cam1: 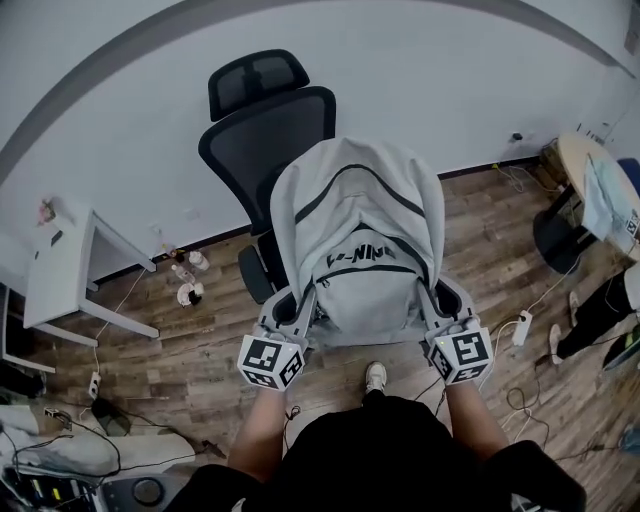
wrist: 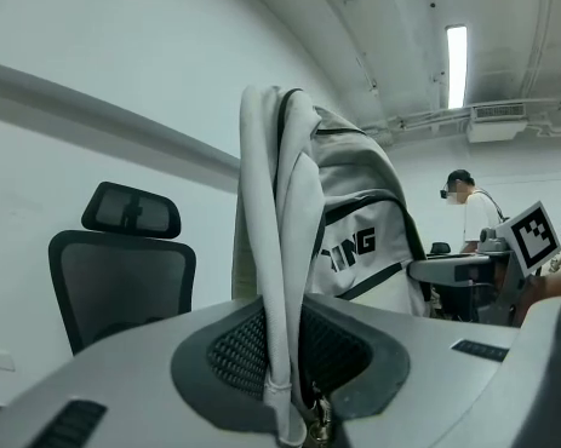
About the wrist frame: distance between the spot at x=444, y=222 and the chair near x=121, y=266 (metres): 3.71
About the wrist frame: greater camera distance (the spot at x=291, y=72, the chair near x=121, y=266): spot at x=291, y=72
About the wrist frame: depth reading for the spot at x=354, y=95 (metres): 1.90
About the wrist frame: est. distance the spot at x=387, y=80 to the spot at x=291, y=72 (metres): 1.37
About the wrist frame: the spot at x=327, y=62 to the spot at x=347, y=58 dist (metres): 0.21
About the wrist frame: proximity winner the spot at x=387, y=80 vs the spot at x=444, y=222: spot at x=387, y=80
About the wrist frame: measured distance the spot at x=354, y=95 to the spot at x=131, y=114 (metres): 2.41
